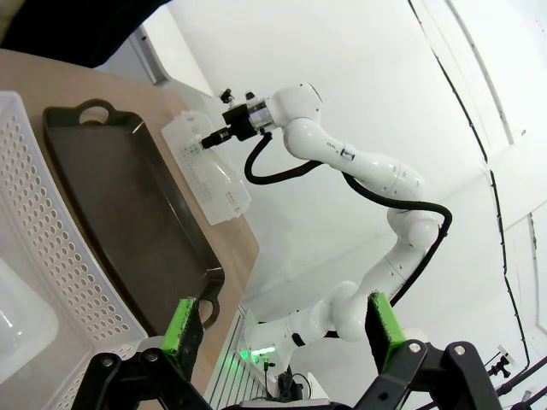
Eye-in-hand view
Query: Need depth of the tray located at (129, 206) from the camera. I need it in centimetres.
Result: Roughly 45.6 centimetres.
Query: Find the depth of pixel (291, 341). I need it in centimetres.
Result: Its depth is about 102.0 centimetres.
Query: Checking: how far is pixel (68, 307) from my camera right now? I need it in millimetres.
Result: That's 267 millimetres.
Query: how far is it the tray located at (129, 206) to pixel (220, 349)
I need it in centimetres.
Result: Roughly 29.0 centimetres in a straight line.
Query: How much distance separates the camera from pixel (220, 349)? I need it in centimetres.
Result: It's roughly 50.4 centimetres from the lens.
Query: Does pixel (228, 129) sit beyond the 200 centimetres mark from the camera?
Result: no
